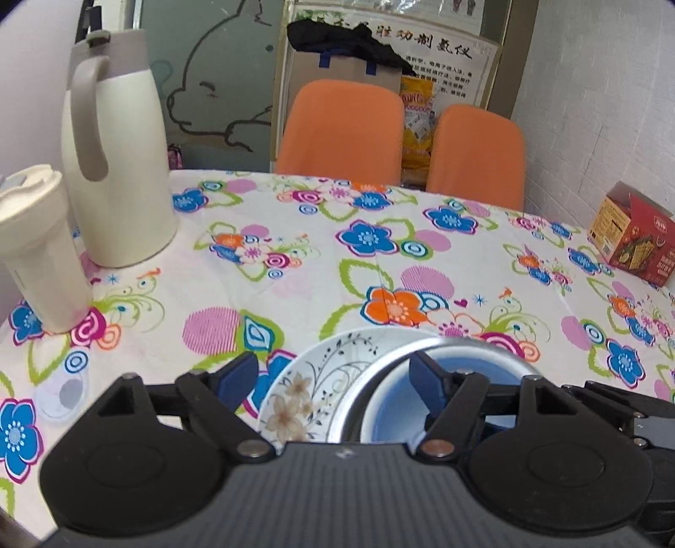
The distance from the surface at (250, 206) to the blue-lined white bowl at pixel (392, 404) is 36.0 cm.
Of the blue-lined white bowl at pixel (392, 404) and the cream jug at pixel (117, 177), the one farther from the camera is the cream jug.
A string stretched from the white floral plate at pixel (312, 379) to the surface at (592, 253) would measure 62.2 cm.
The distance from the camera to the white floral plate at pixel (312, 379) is 19.3 cm.
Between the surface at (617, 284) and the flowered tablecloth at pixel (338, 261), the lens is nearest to the flowered tablecloth at pixel (338, 261).
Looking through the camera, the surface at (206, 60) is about 107.8 cm away.
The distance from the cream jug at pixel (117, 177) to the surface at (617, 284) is 76.8 cm.
